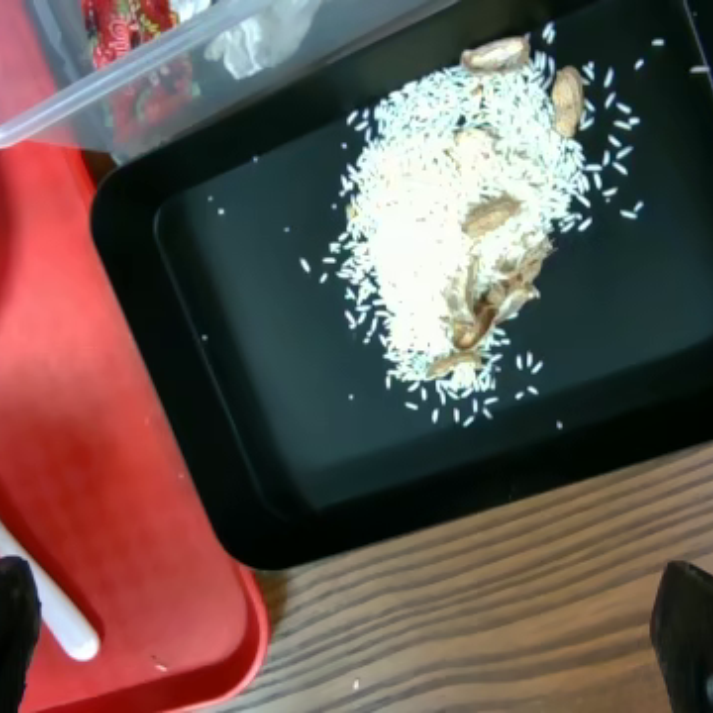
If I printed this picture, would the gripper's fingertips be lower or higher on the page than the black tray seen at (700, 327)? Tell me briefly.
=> The gripper's fingertips are lower in the picture.
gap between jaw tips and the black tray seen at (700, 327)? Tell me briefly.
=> 236 mm from the fingertips.
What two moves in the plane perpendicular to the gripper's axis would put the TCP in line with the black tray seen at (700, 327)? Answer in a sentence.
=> Go 149 mm to the right and 31 mm down.
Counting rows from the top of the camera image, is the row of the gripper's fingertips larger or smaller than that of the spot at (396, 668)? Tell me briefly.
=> The row number is smaller for the gripper's fingertips.
